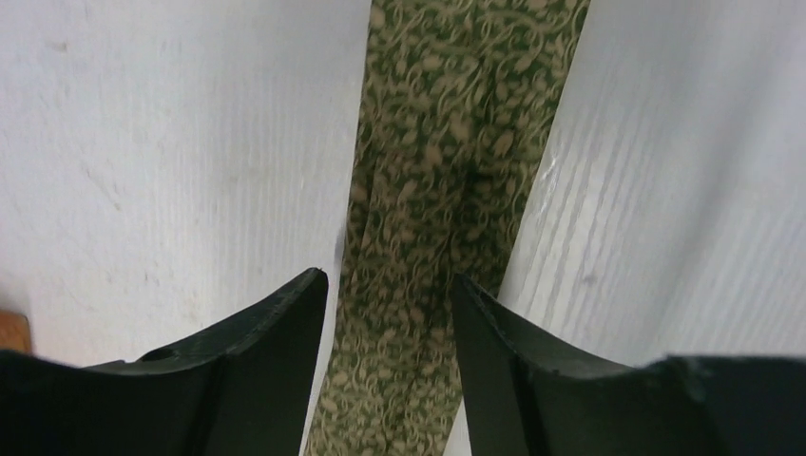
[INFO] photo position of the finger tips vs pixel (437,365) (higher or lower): higher
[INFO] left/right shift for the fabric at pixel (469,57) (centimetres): right 2.5
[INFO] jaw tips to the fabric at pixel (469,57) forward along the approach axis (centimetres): 3.7
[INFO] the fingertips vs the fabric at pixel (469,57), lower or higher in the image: lower
